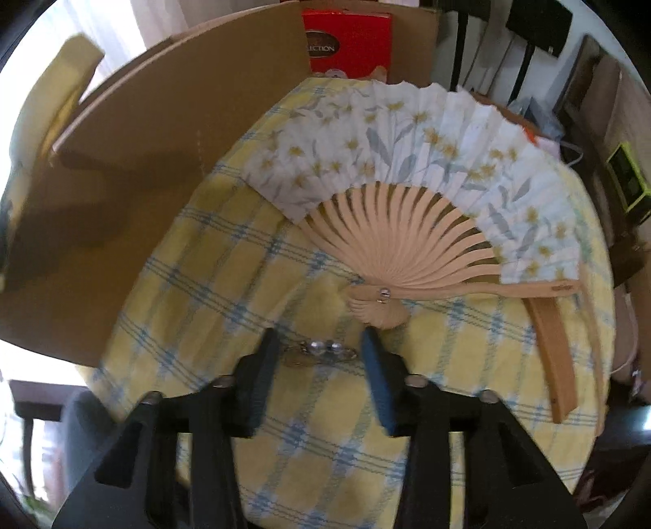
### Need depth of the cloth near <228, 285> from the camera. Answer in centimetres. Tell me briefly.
14.0 centimetres.

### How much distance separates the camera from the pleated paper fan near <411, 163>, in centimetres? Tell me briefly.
13.7 centimetres from the camera.

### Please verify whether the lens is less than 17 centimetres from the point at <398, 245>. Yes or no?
yes

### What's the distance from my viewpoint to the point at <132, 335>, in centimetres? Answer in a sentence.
The point at <132, 335> sits about 12.9 centimetres away.

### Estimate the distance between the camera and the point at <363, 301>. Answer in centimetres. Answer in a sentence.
I'd say 12.7 centimetres.

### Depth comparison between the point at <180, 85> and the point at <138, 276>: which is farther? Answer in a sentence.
It would be the point at <138, 276>.

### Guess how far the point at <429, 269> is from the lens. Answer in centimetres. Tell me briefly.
Approximately 11.8 centimetres.

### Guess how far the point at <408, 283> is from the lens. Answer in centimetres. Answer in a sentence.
It's roughly 12.3 centimetres from the lens.

